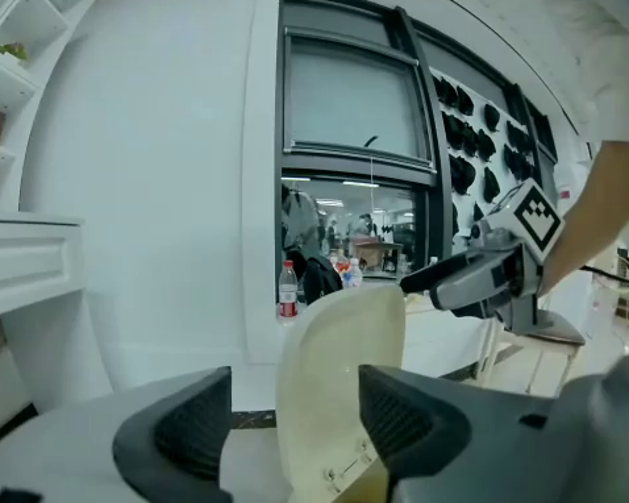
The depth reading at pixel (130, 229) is four hundred fifty-five millimetres.
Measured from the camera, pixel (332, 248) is one thousand sixty-one millimetres away.
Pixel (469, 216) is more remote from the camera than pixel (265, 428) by six hundred fifty-one millimetres.
